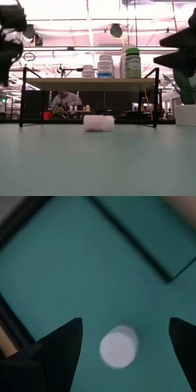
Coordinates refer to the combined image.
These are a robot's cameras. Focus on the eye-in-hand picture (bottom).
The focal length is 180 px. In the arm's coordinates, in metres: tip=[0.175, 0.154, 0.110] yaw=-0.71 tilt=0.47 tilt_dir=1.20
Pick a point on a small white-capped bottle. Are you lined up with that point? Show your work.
Small white-capped bottle: pixel (119, 347)
Where the gripper would land: (133, 319)
Offset right in the picture ≈ -0.009 m
Offset up in the picture ≈ -0.020 m
Picture right, in the arm's axes = (cos(yaw), sin(yaw)) = (cos(-0.71), sin(-0.71)) = (0.758, -0.652)
Picture up, in the arm's axes = (-sin(yaw), cos(yaw)) = (0.652, 0.758)
Move = offset right × picture right + offset up × picture up = -0.009 × (0.758, -0.652) + (-0.020) × (0.652, 0.758) = (-0.020, -0.009) m
Goal = tip + move = (0.175, 0.154) + (-0.020, -0.009) = (0.155, 0.145) m
Distance to move = √((-0.020)² + (-0.009)²) = 0.022 m
Lined up (within 0.02 m)? 0.022 ≥ 0.02, so no
